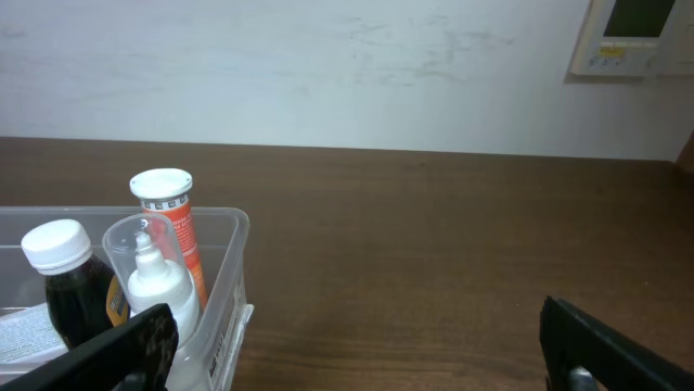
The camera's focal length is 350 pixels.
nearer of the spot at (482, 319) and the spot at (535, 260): The spot at (482, 319)
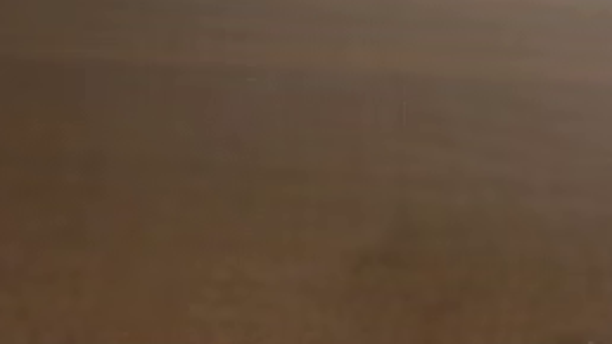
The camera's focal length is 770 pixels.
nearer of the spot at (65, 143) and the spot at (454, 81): The spot at (65, 143)
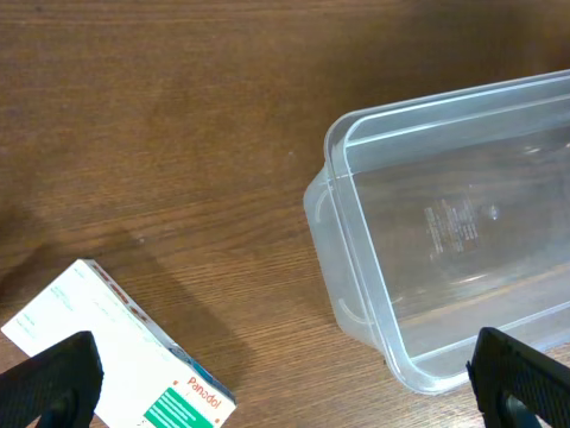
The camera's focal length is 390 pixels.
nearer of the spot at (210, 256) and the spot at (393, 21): The spot at (210, 256)
